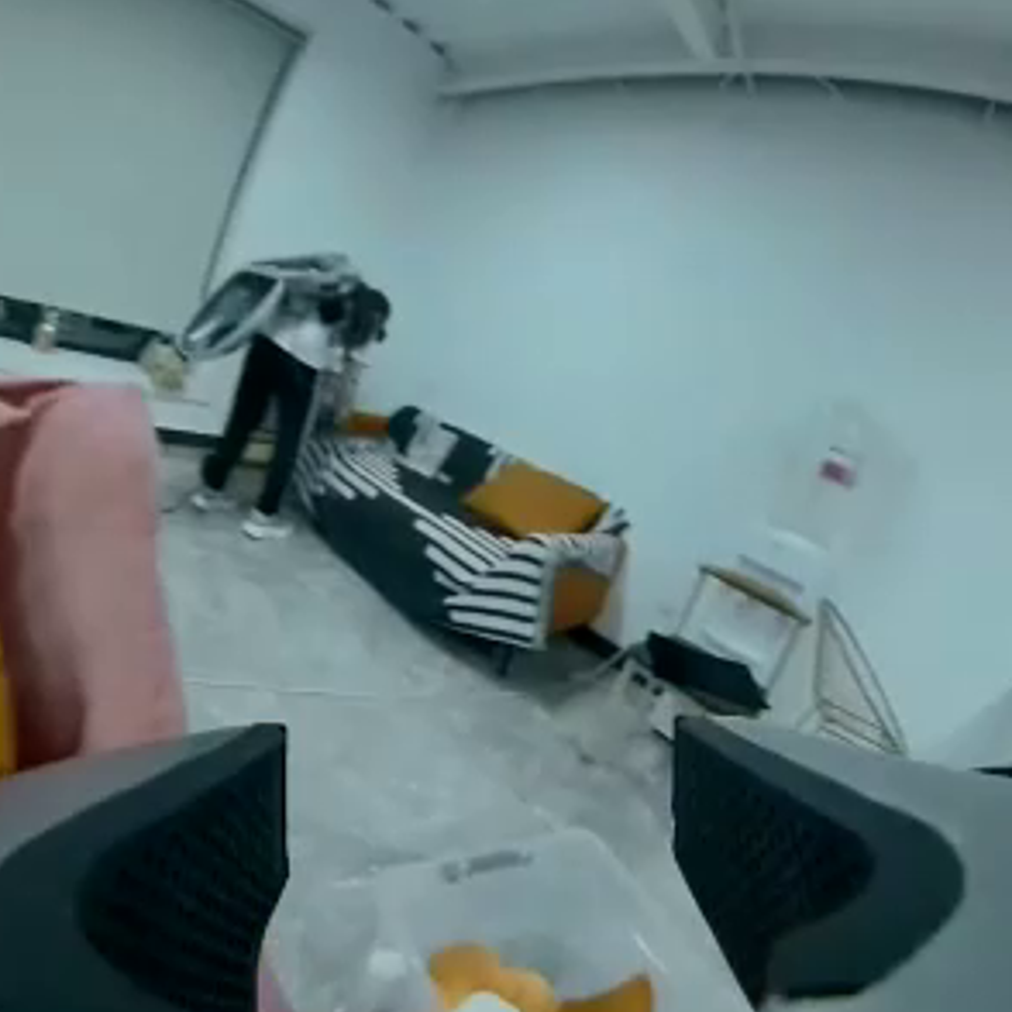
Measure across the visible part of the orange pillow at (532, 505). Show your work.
Actual size ≈ 51.4 cm
Opposite edges: (483, 484), (587, 529)
Size in the image = √((587 - 483)² + (529 - 484)²) = 113 px
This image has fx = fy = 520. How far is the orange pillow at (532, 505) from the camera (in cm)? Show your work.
Depth = focal length × actual size / size in the image = 520 × 51.4 / 113 = 236.5 cm
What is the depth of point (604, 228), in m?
2.408
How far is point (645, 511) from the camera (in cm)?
218.3
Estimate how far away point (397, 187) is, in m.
3.186
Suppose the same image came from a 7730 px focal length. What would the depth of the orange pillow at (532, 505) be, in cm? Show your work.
Depth = focal length × actual size / size in the image = 7730 × 51.4 / 113 = 3516.1 cm
